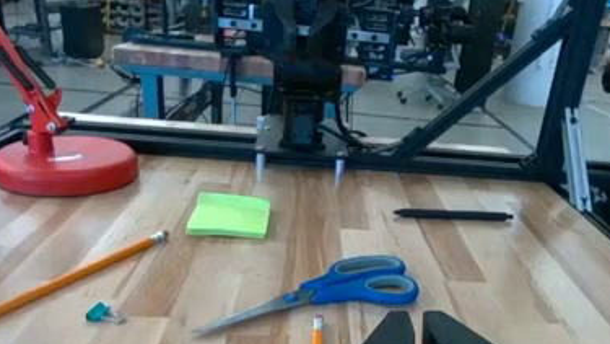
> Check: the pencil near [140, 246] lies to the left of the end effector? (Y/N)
Y
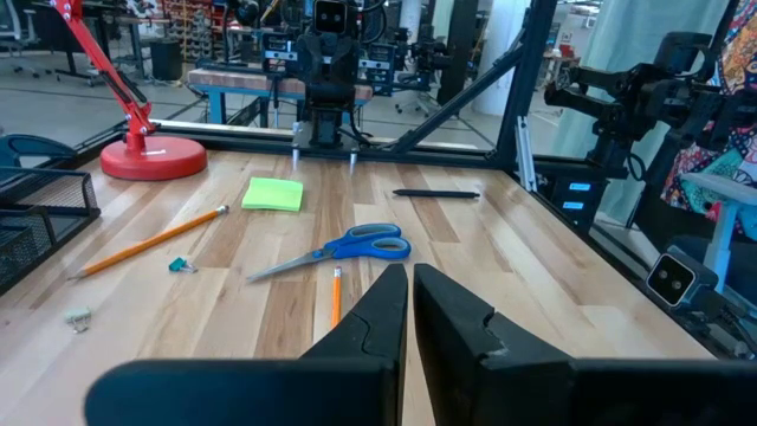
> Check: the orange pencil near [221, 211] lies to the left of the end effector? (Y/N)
Y
